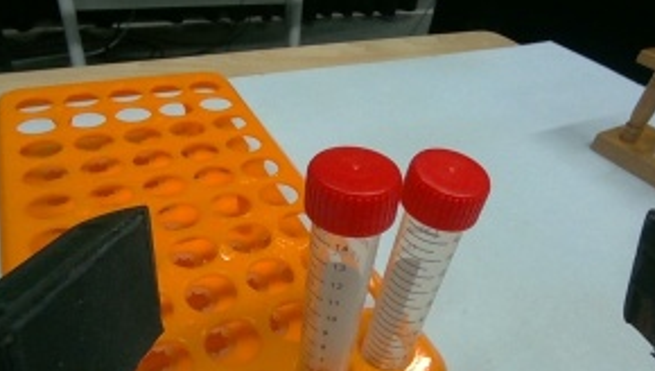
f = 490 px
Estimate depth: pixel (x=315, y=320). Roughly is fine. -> 13 cm
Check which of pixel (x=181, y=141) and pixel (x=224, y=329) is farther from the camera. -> Pixel (x=181, y=141)
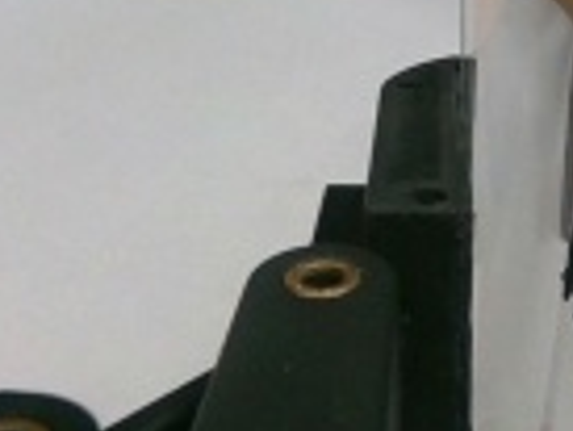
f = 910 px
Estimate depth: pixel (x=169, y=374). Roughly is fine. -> 23 cm
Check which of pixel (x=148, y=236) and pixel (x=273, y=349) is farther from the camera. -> Pixel (x=148, y=236)
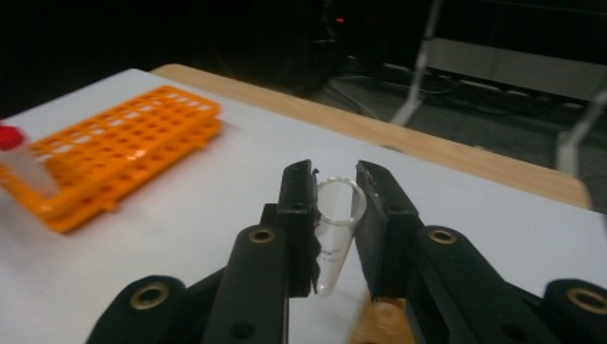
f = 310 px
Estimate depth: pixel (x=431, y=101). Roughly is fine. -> 182 cm
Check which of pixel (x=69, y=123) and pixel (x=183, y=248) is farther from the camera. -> Pixel (x=69, y=123)
